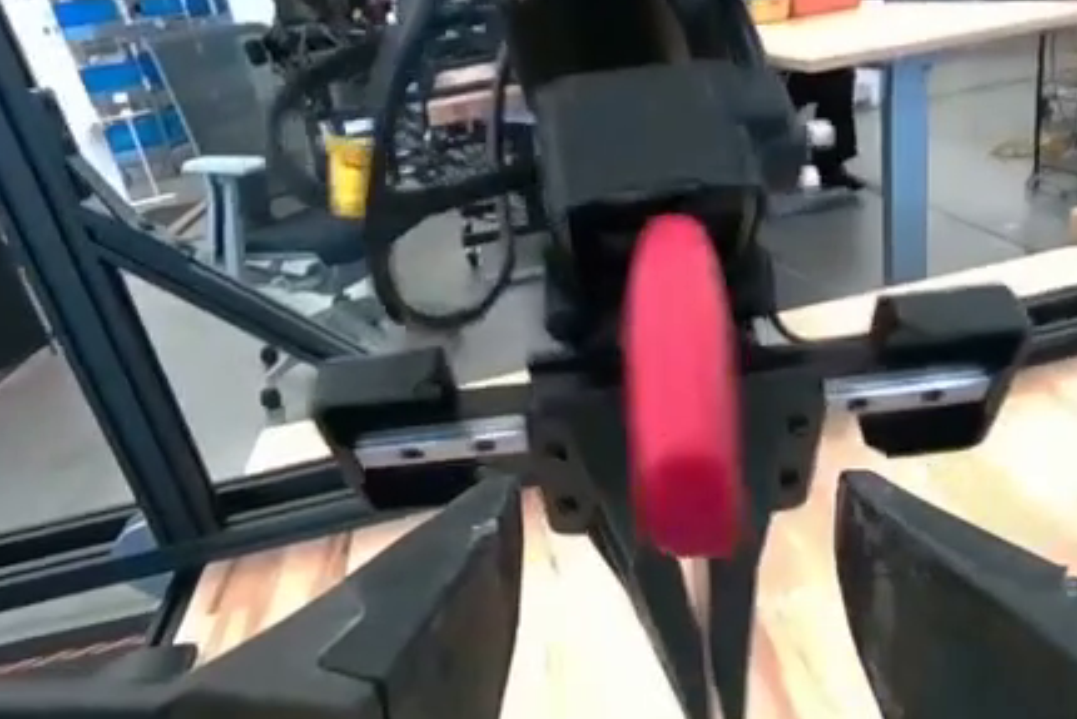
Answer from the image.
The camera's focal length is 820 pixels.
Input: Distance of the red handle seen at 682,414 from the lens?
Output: 0.11 m
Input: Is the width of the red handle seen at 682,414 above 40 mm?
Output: No
